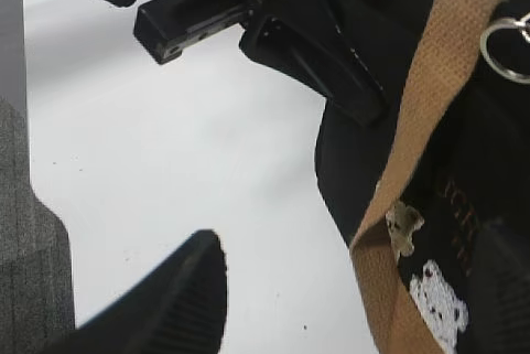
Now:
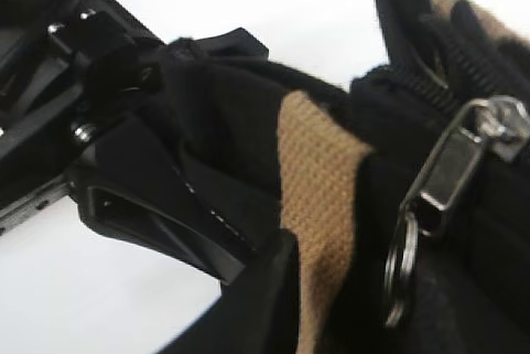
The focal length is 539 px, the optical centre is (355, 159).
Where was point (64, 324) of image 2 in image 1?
[147, 152]
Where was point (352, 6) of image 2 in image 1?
out of view
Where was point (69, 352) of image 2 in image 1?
[154, 172]
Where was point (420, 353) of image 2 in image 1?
on the gripper
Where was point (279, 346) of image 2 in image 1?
on the gripper
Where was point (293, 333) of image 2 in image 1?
on the gripper
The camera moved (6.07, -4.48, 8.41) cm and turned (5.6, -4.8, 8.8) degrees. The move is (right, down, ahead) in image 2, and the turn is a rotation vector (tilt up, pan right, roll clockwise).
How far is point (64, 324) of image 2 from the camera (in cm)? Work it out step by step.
Same point in image 1: (147, 152)
Lens distortion: small
With the camera's turn undone = (147, 152) rotated by (-5.6, 4.8, -8.8) degrees = (201, 232)
Parallax in x = 201 - 64 = 137 px
Pixels from centre = 201 - 355 = -154 px
Depth = (focal length · move right - pixels from centre · move ahead) / parallax = (539 · 6.07 - (-154) · 8.41) / 137 = (3271.73 - (-1295.14)) / 137 = 4566.87 / 137 = 33.3 cm
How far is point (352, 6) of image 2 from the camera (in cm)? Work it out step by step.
Same point in image 1: out of view, so can't triangulate
Depth ≈ 43.7 cm
